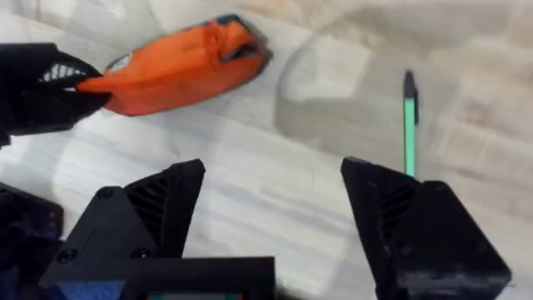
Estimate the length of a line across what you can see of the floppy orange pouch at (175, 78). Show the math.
Real size ~ 7.7 cm
Edge pixels: (161, 38), (185, 104)
Size in pixels = sqrt((185 - 161)**2 + (104 - 38)**2) = 70 px
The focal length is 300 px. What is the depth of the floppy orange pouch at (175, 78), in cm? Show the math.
Distance = focal length * real size / size in pixels = 300 * 7.7 / 70 = 33.0 cm
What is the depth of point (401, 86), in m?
0.36
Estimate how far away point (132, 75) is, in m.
0.33
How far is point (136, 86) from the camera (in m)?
0.33
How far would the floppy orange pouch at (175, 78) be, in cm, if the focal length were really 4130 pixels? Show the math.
Distance = focal length * real size / size in pixels = 4130 * 7.7 / 70 = 454.3 cm
